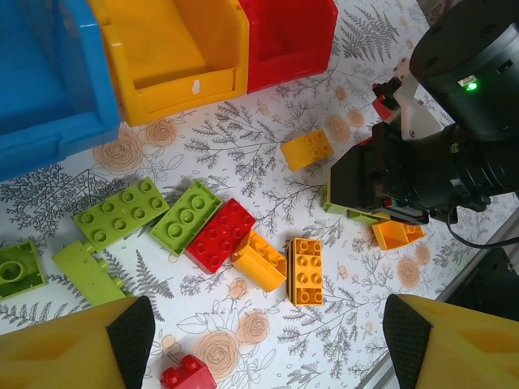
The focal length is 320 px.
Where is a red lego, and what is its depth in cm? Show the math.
Position in the image: (220, 237)
Endpoints: (197, 264), (244, 210)
Size in the image = √((244 - 197)² + (264 - 210)²) = 72 px
Physical size ≈ 6.4 cm
Distance = focal length · physical size / size in the image = 320 · 6.4 / 72 = 28.4 cm
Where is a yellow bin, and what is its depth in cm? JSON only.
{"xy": [177, 53], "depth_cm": 31.9}
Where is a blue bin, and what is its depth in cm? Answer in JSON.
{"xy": [58, 104], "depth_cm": 25.4}
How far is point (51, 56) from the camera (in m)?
0.244
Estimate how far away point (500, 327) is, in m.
0.069
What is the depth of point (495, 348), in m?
0.069
